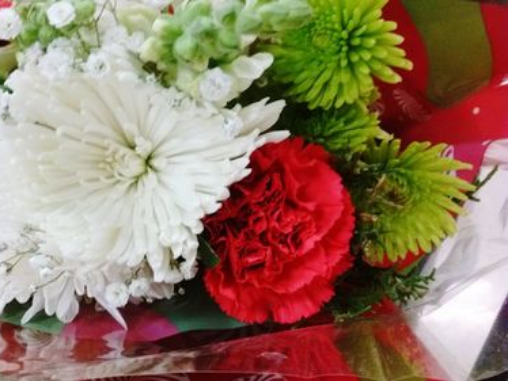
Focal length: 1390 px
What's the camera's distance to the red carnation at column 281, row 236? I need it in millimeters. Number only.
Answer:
548
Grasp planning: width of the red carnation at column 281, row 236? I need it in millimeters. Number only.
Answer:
59
